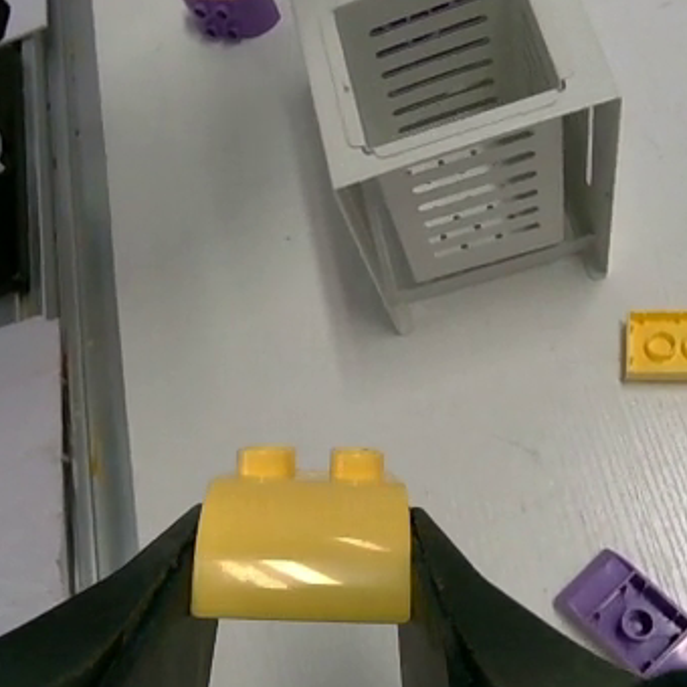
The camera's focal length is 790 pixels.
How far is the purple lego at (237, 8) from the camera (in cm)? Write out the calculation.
True size ~ 5.8 cm
Endpoints: (187, 5), (278, 11)
Size in pixels = sqrt((278 - 187)**2 + (11 - 5)**2) = 91 px
Distance from the camera = focal length * true size / size in pixels = 790 * 5.8 / 91 = 50.4 cm
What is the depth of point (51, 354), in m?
0.470
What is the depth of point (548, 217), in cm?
35.7
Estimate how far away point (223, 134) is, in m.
0.491
